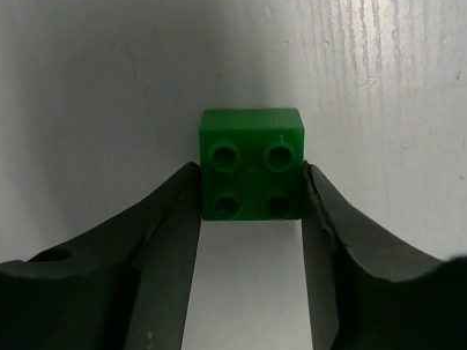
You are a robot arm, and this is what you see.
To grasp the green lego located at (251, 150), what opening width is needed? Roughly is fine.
0.03 m
